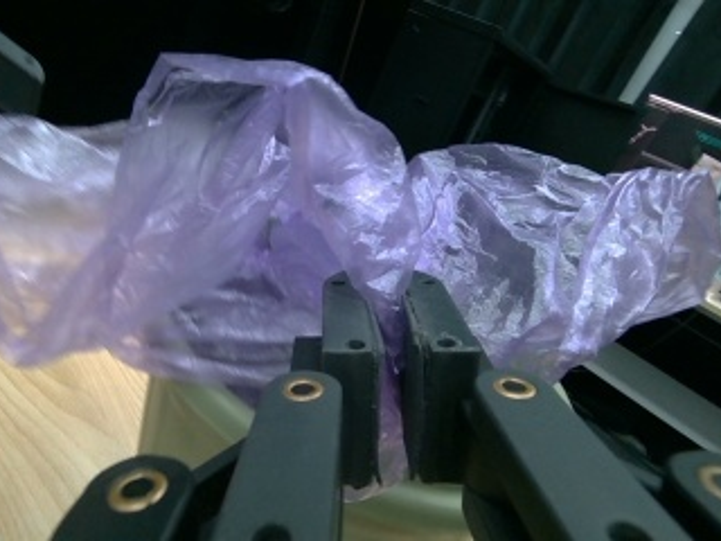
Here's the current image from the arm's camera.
Q: Where along the depth axis is the point at (262, 325), counting from the camera? A rough figure will do. Don't use digits.
A: One hundred fifteen millimetres.
Q: How far is the point at (5, 104) from where the picture was taken? A rough figure will do. Don't use digits.
A: One hundred seventy-eight millimetres.
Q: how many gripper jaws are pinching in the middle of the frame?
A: Two
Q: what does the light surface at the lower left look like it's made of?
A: Wood or wood-look laminate
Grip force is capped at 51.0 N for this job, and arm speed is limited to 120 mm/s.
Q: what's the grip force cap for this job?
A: The grip force is capped at 51.0 N.
Q: Compute the norm of the vector from the point at (577, 386) to the point at (136, 258). A rough figure will do. Don't use digits.
A: Two thousand two hundred fifty-two millimetres.
Q: Tell me the distance between the camera and the bag located at (312, 226). A rough figure will do. Don't use digits.
A: One hundred fourteen millimetres.
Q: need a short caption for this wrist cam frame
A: Gripper holding a crumpled purple plastic bag
